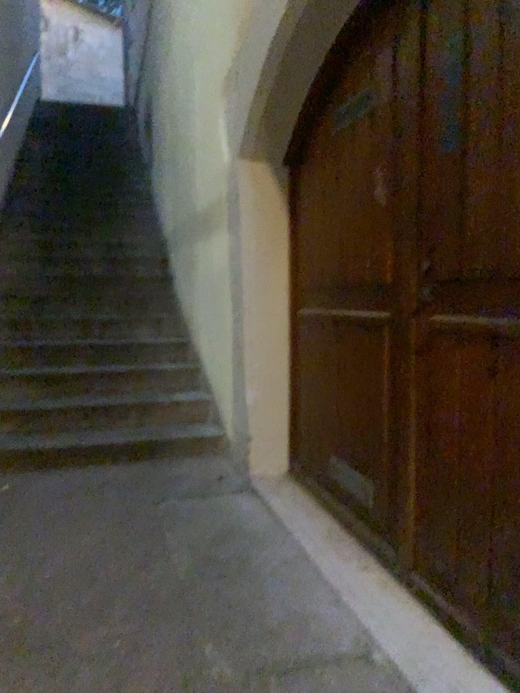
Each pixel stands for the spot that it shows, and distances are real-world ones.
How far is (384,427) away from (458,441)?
0.46 metres

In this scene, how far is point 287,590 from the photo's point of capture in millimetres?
1950

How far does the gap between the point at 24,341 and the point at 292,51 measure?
9.35 feet

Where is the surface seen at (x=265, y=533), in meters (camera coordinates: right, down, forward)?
(0.03, 0.80, 2.39)

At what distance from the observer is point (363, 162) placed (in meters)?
2.30

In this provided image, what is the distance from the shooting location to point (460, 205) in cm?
170

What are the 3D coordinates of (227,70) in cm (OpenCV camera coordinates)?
(-18, -151, 326)

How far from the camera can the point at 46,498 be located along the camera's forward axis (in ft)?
9.07

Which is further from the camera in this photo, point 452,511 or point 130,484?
point 130,484

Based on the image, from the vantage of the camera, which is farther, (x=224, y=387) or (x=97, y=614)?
(x=224, y=387)

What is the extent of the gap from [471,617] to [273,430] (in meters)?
1.53

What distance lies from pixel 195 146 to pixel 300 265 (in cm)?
163

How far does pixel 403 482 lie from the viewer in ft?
6.80

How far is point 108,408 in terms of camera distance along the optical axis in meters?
3.73

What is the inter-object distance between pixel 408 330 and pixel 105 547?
1.42 m

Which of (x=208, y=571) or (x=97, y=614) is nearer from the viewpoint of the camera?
(x=97, y=614)

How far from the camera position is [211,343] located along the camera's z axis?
3.87 m

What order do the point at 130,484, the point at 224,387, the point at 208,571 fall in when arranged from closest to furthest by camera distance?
1. the point at 208,571
2. the point at 130,484
3. the point at 224,387

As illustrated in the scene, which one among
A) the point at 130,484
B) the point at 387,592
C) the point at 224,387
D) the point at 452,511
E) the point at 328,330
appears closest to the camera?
the point at 452,511

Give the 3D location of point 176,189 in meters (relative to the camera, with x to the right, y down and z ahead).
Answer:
(-0.71, -1.28, 4.99)

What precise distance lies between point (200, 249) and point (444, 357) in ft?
8.38

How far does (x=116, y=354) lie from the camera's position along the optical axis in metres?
4.28

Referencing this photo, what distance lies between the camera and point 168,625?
1754 millimetres
